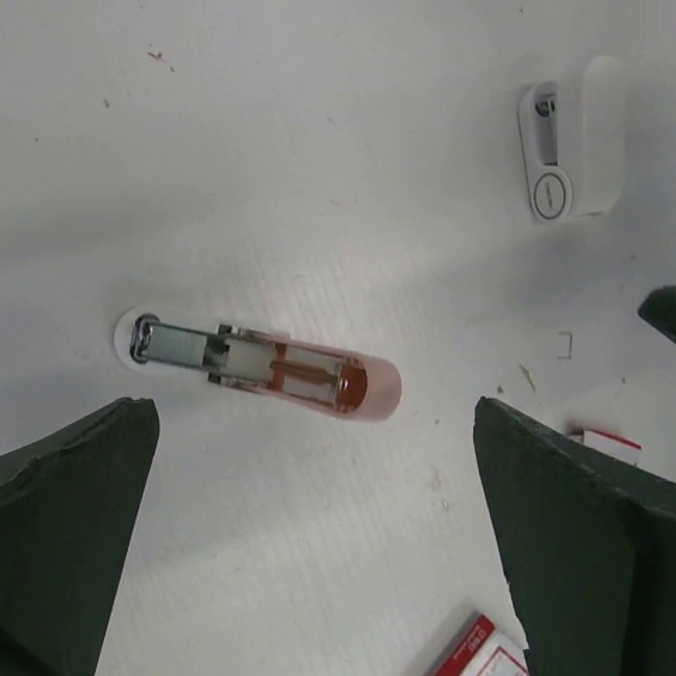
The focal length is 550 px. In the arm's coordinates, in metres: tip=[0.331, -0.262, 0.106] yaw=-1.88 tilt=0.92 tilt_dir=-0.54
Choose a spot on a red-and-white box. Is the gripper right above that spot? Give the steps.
Red-and-white box: pixel (483, 651)
Going straight down, the gripper lands at: (267, 393)
Offset right in the picture: about 0.105 m
Offset up in the picture: about -0.121 m
Picture right, in the arm's axes = (cos(yaw), sin(yaw)) = (cos(-1.88), sin(-1.88)) = (-0.304, -0.953)
Picture up, in the arm's axes = (-sin(yaw), cos(yaw)) = (0.953, -0.304)
Move = offset right * picture right + offset up * picture up = 0.105 * (-0.304, -0.953) + (-0.121) * (0.953, -0.304) = (-0.147, -0.063) m
Target = tip + move = (0.331, -0.262) + (-0.147, -0.063) = (0.184, -0.325) m
Distance to move = sqrt((-0.147)^2 + (-0.063)^2) = 0.160 m
Lined up (within 0.02 m)? 0.160 >= 0.02, so no
